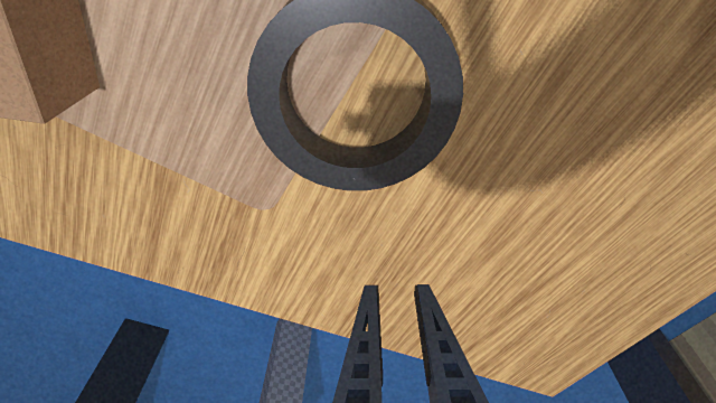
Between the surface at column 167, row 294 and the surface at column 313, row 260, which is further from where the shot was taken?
the surface at column 167, row 294

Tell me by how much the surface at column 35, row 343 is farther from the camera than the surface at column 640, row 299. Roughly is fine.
approx. 165 cm

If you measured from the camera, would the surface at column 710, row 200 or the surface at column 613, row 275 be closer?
the surface at column 710, row 200

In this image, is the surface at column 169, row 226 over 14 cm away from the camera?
yes

